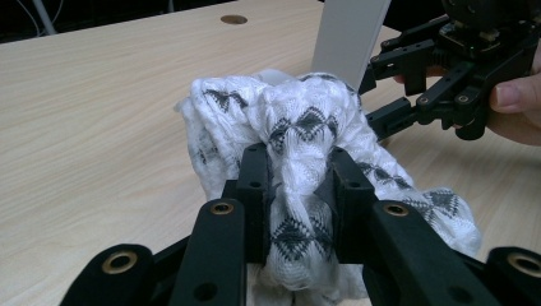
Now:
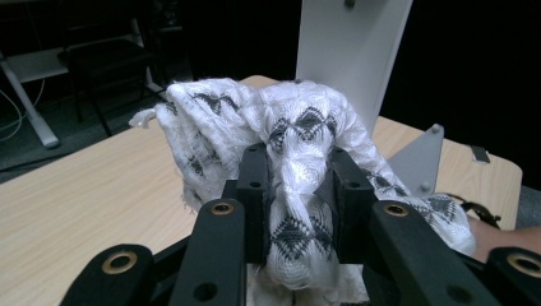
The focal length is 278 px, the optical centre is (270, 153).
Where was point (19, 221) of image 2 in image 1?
[25, 74]
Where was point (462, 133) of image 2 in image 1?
hidden
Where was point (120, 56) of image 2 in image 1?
out of view
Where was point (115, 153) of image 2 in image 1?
[132, 34]
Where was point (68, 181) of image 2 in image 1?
[79, 50]
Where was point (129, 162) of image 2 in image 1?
[146, 43]
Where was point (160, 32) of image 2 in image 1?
out of view
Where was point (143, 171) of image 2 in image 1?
[161, 52]
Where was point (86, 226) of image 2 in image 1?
[95, 88]
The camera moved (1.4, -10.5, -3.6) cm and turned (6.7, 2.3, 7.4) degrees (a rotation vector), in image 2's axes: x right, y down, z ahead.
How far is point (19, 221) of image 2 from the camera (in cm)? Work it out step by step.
Match in image 1: (25, 74)
Lens distortion: small
Without the rotation = (25, 74) rotated by (-6.7, -2.3, -7.4) degrees = (3, 139)
Shift in y = 139 - 221 = -82 px
Pixels from centre = 139 - 153 = -14 px
Depth = (focal length * move down - pixels from centre * move ahead) / shift = (278 * (-10.5) - (-14) * (-3.6)) / (-82) = (-2919 - 50.4) / (-82) = -2969.4 / (-82) = 36.2 cm
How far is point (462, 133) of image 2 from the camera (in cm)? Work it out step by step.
Match in image 1: hidden, so can't triangulate
Estimated depth ~ 98.2 cm
